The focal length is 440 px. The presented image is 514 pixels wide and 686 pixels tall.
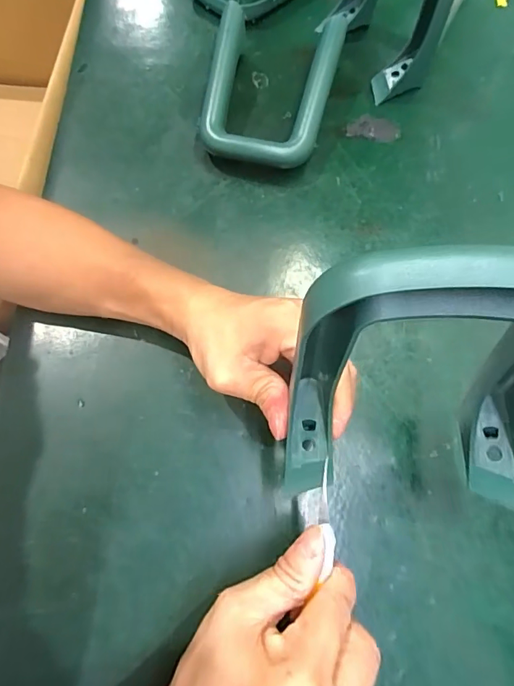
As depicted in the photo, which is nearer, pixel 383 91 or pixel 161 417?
pixel 161 417

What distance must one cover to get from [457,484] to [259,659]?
18.2cm

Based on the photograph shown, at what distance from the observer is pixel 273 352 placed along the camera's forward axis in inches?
10.52

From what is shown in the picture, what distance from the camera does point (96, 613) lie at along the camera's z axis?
0.982ft

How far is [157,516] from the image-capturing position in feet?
1.044

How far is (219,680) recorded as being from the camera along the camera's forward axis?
22.7cm

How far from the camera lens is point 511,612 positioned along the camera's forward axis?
317 millimetres

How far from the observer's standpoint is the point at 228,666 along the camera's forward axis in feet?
0.749

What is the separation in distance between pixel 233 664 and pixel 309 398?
12.6cm

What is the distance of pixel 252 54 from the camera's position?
43.7cm

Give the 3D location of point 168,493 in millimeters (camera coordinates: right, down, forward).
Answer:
(-63, 98, 322)

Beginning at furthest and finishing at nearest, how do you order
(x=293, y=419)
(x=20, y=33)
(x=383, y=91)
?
1. (x=20, y=33)
2. (x=383, y=91)
3. (x=293, y=419)

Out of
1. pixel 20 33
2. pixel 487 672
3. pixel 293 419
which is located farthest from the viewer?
pixel 20 33

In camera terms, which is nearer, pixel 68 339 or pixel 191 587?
pixel 191 587

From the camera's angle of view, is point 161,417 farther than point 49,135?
No

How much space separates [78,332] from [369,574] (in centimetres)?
26.1

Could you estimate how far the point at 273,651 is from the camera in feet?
0.739

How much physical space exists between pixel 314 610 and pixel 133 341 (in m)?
0.205

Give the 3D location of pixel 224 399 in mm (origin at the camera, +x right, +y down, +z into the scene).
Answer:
(-27, 38, 339)

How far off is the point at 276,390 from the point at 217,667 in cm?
13.0

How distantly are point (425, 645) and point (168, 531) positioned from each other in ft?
0.547

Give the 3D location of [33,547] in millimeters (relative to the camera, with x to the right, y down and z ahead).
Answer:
(-149, 129, 307)

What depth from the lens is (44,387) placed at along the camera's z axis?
0.330 meters
